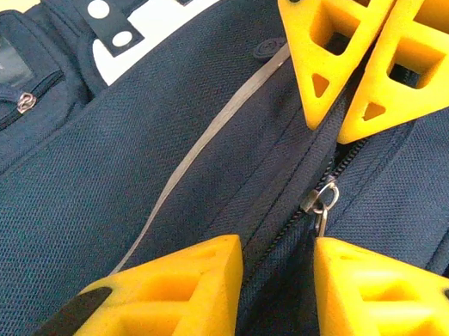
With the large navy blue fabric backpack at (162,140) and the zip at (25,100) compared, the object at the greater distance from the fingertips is the zip.
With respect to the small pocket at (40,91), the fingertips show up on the right side of the frame.
